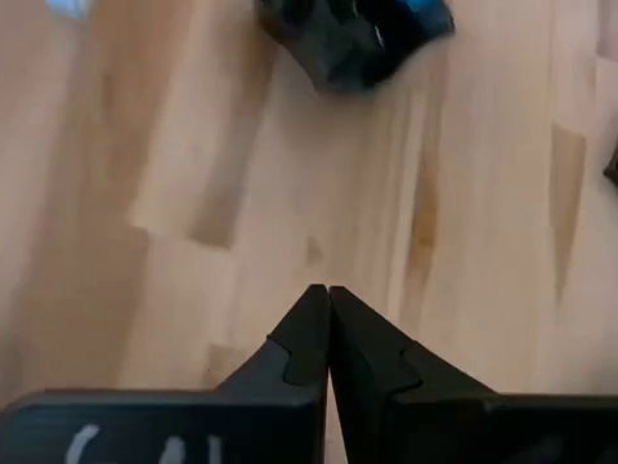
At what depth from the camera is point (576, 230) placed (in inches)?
10.44

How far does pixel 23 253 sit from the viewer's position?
0.155 meters

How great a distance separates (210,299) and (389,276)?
90 mm

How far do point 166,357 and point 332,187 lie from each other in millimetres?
110

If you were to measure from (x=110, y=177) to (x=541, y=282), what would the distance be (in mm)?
238

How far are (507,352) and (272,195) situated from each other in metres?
0.155

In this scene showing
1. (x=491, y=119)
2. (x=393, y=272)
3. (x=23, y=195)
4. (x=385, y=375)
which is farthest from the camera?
(x=491, y=119)

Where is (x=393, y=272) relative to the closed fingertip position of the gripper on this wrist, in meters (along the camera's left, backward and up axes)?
(-0.036, -0.104, -0.001)

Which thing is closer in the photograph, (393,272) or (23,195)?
(23,195)

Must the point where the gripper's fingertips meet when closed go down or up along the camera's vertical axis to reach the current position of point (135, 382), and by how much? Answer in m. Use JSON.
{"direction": "down", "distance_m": 0.040}

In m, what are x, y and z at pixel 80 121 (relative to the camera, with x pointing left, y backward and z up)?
(0.096, -0.171, 0.046)

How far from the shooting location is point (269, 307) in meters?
0.188

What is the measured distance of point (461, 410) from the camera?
0.043 meters

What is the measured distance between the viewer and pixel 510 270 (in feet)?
0.791

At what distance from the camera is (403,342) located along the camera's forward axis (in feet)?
0.245

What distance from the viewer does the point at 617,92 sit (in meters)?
0.303

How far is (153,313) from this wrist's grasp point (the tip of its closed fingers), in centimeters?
9.3

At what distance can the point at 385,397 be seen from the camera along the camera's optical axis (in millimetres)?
62

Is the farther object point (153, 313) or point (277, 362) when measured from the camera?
point (153, 313)

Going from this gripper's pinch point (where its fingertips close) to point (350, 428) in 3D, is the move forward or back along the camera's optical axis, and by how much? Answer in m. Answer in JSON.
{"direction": "back", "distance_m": 0.029}

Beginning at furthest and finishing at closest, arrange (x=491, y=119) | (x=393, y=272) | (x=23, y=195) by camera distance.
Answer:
1. (x=491, y=119)
2. (x=393, y=272)
3. (x=23, y=195)

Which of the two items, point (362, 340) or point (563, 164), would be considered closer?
point (362, 340)

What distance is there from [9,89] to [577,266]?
1.024 ft

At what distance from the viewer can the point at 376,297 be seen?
0.208 meters

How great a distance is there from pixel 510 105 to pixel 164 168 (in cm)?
21.2

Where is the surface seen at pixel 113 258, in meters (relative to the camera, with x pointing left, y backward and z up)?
(0.080, -0.167, -0.011)

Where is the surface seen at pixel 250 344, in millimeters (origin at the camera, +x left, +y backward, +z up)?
(26, -182, -49)
